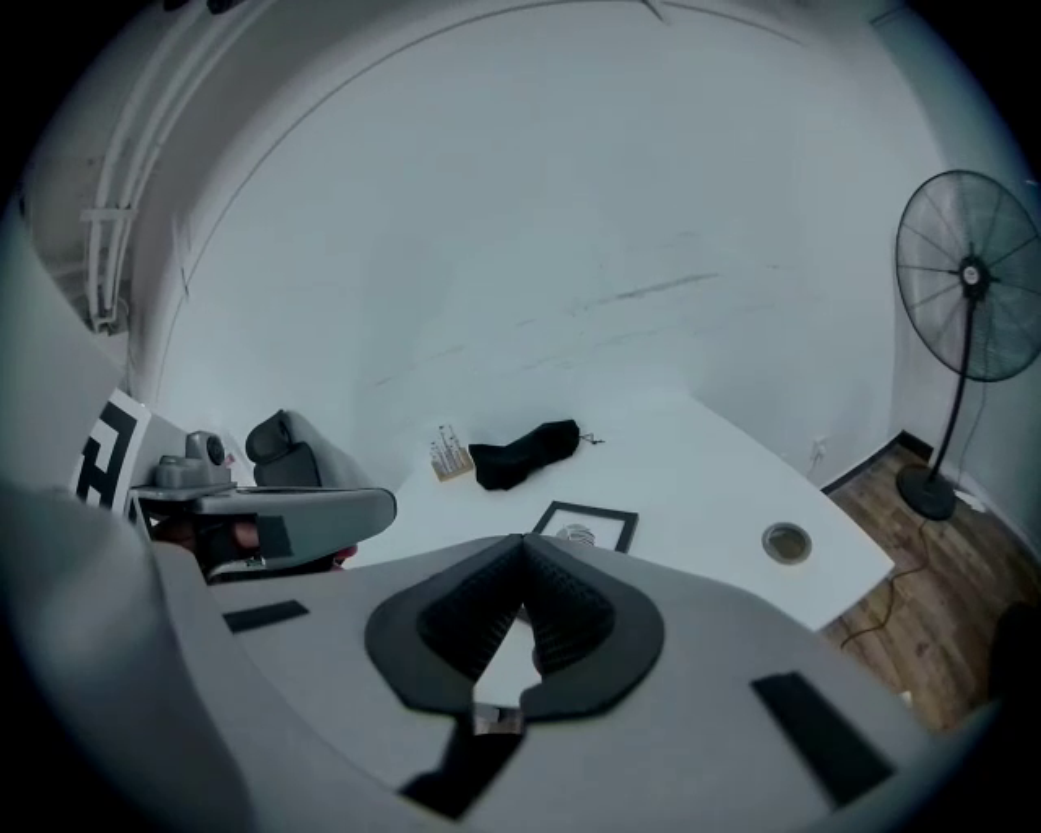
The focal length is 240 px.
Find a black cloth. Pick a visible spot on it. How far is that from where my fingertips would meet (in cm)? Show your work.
Where the fingertips would meet: at (507, 529), depth ≈ 10.7 cm
Black cloth: at (505, 467), depth ≈ 54.8 cm
Ahead = object depth − fingertip depth = 54.8 − 10.7 = 44.1 cm
Right of the fingertips ≈ -3.3 cm
Down from the fingertips ≈ 6.8 cm
Distance = √(ahead² + right² + down²) = √(44.1² + (-3.3)² + 6.8²) = 44.7 cm
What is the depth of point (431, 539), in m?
0.450
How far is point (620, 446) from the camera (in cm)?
54.1
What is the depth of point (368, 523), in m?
0.116
